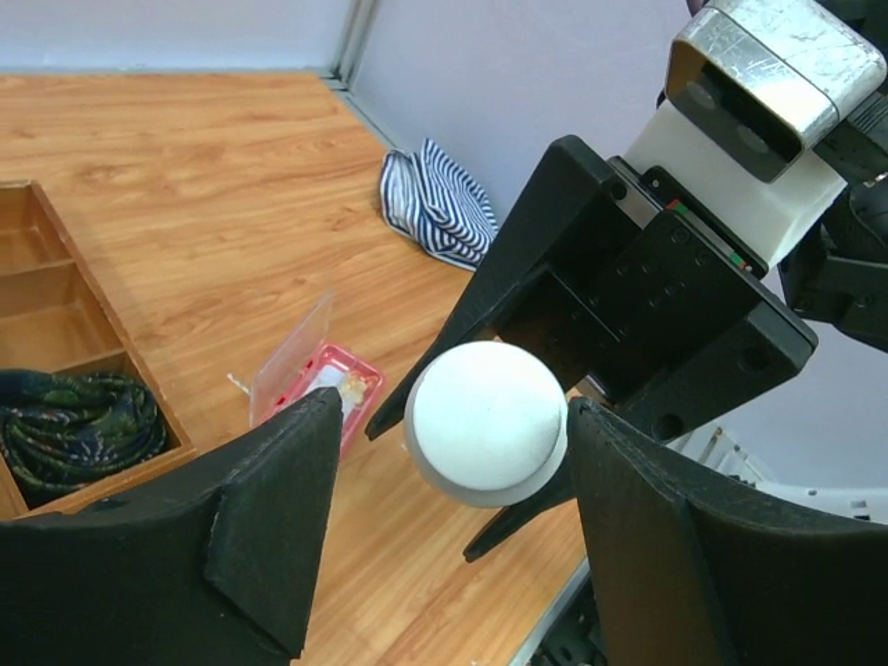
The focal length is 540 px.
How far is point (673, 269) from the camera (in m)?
0.17
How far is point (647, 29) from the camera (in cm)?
58.6
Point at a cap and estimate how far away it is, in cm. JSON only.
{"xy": [489, 403], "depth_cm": 14.0}
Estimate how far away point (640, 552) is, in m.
0.09
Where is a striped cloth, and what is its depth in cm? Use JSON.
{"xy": [439, 200], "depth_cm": 66.2}
